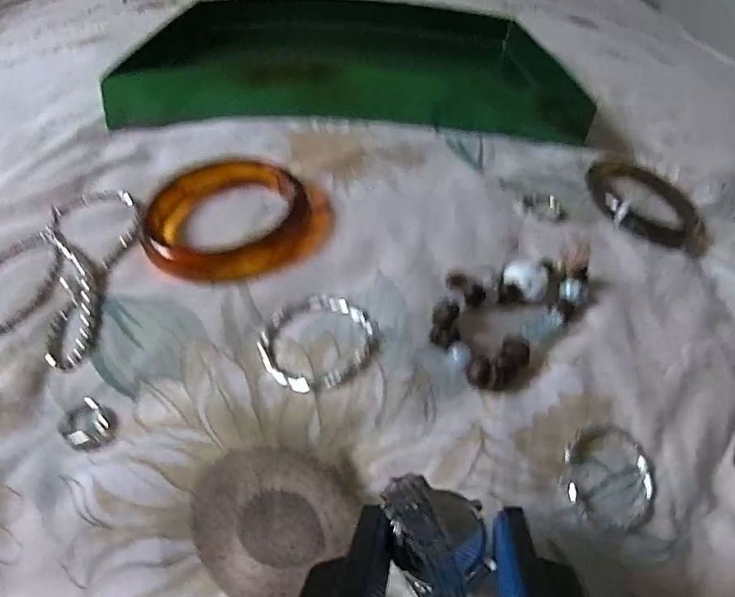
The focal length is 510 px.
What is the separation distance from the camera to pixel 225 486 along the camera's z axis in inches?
5.39

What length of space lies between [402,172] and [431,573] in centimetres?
19.3

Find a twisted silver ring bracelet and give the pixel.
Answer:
(608, 479)

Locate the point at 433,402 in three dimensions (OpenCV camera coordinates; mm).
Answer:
(21, 33, 161)

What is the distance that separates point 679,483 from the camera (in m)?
0.148

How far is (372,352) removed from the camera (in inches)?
6.83

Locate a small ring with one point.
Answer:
(86, 425)

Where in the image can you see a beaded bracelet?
(504, 323)

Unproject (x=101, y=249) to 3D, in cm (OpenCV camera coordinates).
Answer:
(-11.8, -2.6, 20.5)

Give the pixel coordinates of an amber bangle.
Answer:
(234,220)

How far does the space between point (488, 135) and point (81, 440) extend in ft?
0.863

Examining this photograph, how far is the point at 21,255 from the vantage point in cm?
20.0

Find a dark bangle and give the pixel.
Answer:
(646, 211)

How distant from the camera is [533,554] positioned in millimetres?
88

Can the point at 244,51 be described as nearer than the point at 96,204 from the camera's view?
No

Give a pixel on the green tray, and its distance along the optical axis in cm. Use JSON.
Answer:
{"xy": [342, 103], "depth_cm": 27.9}

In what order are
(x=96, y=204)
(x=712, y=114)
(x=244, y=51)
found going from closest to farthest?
(x=96, y=204) → (x=244, y=51) → (x=712, y=114)

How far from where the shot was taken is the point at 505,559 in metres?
0.089

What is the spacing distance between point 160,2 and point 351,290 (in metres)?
0.575

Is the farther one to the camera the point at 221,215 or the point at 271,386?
the point at 221,215

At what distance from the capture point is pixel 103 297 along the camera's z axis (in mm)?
188

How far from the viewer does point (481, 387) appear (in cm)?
16.6

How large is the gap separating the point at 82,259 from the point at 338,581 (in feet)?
0.595
